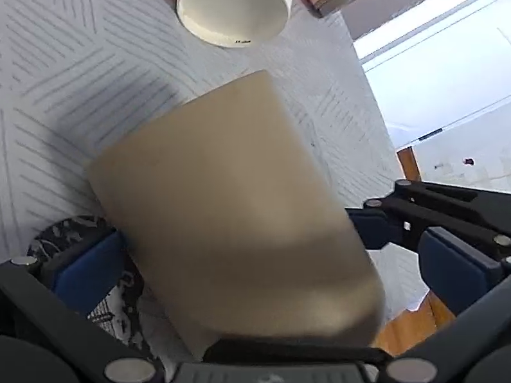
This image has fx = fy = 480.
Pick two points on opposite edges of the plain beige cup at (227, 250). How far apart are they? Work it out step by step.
Actual size ≈ 6.7 cm
Opposite edges: (154, 291), (332, 193)
Apparent size = √((332 - 154)² + (291 - 193)²) = 203 px
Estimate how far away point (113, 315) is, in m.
0.155
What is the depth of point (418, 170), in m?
1.867
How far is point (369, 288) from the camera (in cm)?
14.9
